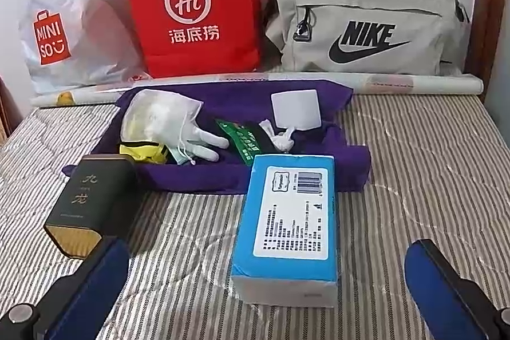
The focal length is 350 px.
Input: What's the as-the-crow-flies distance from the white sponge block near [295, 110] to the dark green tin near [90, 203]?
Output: ~11.0 in
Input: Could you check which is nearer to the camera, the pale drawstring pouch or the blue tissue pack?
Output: the blue tissue pack
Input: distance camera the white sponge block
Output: ~18.2 in
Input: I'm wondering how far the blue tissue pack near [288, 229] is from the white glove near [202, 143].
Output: ~8.2 in
